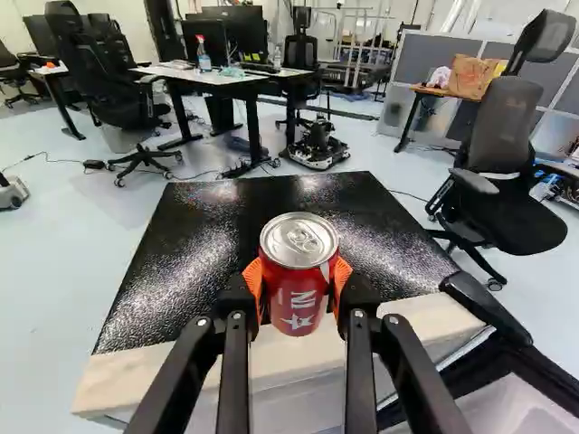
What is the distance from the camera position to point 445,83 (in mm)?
2370

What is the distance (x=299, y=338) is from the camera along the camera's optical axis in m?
0.23

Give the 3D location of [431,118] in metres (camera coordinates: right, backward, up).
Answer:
(1.775, -2.848, 1.431)

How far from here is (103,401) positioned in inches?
7.06

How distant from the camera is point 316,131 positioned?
223.0 cm

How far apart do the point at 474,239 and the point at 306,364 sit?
1.28 meters

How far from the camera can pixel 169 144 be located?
2.54m

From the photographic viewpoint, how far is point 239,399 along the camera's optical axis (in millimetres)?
85

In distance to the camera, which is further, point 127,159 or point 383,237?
point 127,159

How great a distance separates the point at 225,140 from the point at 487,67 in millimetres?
2871

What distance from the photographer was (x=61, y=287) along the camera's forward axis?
112.2cm

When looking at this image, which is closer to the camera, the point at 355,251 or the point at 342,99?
the point at 355,251

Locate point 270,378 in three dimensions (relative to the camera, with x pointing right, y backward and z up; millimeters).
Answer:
(-26, -204, -144)

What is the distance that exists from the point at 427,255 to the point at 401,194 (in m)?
1.88

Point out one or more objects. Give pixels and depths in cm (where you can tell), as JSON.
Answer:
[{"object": "white-topped desk", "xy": [213, 79], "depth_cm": 157.4}, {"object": "spray bottle", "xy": [204, 56], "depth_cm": 174.9}, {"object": "black office chair", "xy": [502, 193]}, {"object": "red drink can", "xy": [298, 303], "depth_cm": 16.4}]

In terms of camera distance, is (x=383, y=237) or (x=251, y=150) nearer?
(x=383, y=237)

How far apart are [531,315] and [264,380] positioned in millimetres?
1633

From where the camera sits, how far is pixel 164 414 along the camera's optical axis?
8.0cm
